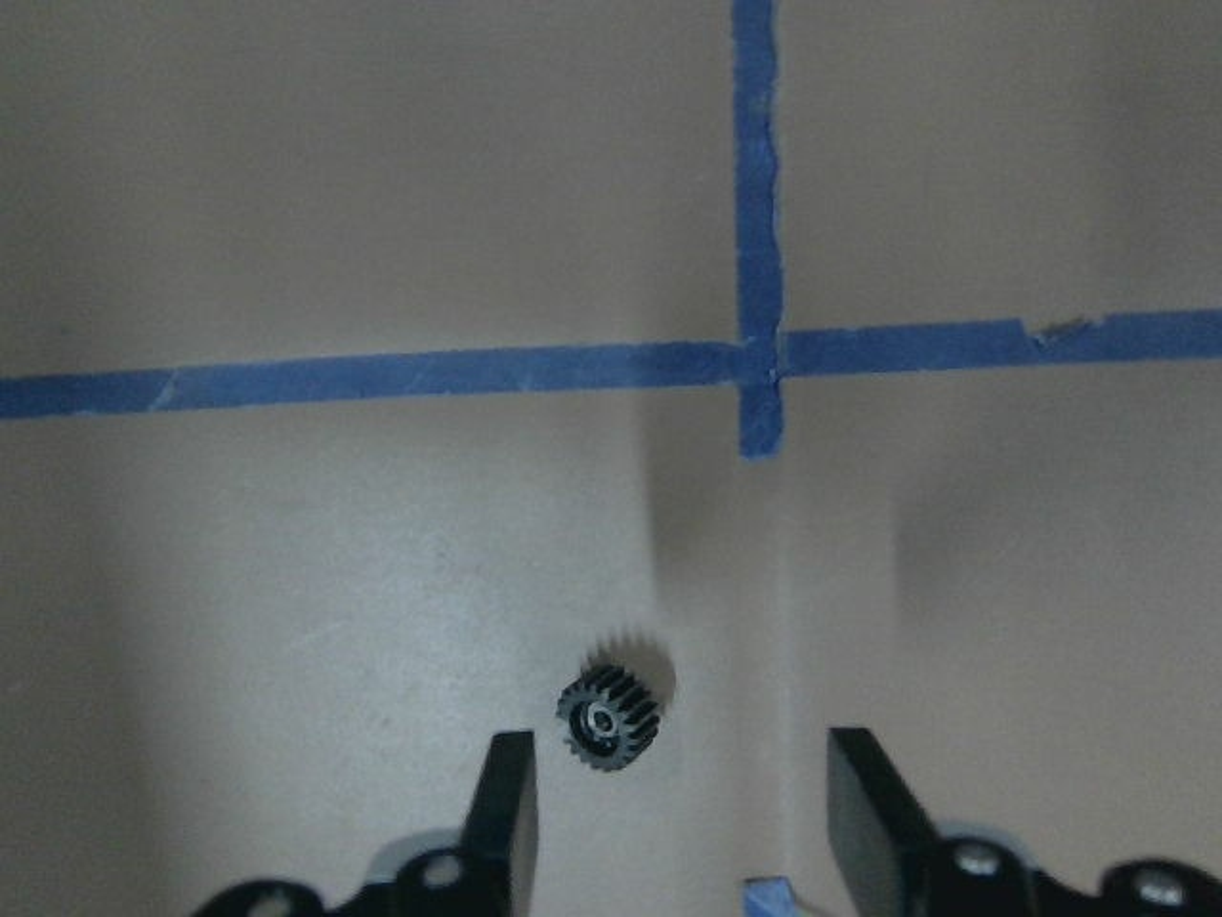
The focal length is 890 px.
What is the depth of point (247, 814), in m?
0.225
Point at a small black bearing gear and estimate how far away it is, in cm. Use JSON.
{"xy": [613, 721], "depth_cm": 20.2}
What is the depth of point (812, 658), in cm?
20.3
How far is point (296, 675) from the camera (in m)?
0.218
